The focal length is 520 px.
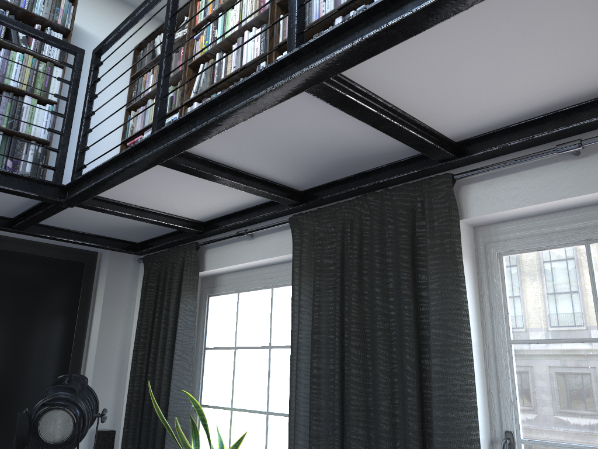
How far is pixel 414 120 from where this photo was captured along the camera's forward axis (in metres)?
1.89

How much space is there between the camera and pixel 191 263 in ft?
10.7

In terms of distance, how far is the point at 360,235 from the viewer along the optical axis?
230 centimetres

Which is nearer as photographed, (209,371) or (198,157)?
(198,157)

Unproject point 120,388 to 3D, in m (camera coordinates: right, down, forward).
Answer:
(-1.26, 1.31, 3.66)

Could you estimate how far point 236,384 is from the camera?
306cm

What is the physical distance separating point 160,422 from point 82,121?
1.78 metres

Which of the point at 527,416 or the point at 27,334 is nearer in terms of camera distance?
the point at 527,416

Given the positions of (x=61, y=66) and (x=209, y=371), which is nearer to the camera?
(x=209, y=371)

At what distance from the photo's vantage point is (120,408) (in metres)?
3.63

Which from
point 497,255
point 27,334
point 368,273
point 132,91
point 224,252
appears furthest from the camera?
point 132,91

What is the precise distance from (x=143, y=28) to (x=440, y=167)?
3.28 m

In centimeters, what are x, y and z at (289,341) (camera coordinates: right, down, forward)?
(-5, 75, 282)

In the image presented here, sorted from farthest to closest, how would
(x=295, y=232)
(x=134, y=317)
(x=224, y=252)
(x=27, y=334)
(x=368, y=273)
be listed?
1. (x=134, y=317)
2. (x=27, y=334)
3. (x=224, y=252)
4. (x=295, y=232)
5. (x=368, y=273)

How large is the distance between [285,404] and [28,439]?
1.26m

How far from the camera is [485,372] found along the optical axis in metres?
1.99

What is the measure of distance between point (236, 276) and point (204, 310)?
14.4 inches

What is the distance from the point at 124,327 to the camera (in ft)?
12.4

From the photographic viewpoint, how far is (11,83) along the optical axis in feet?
10.8

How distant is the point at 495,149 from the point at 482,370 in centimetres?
84

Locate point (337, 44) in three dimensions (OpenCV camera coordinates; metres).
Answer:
(0.11, -0.44, 1.44)

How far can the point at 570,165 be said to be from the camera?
1.82 metres

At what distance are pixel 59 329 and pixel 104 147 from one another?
1.37 metres
